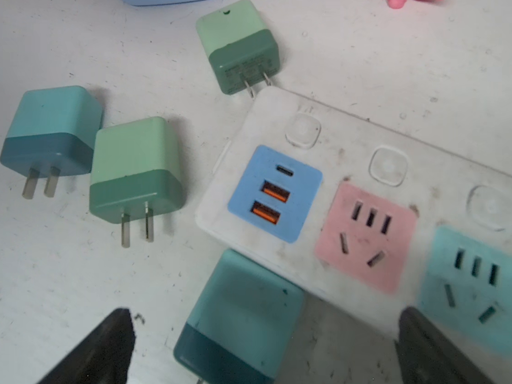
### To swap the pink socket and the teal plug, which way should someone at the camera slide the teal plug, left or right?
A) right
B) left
A

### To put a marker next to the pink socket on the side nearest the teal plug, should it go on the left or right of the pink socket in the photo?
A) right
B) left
B

